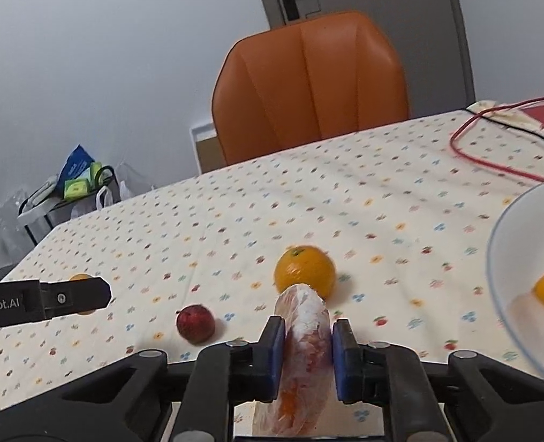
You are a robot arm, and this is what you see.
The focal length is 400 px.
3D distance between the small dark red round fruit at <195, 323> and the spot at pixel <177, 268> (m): 0.110
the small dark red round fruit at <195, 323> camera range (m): 0.254
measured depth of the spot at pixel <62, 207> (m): 2.020
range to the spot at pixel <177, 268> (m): 0.355
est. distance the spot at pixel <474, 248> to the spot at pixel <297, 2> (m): 1.716
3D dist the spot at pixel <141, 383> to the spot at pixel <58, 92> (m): 2.261
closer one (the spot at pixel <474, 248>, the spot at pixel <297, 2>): spot at pixel <474, 248>
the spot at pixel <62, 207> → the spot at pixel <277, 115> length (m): 1.573
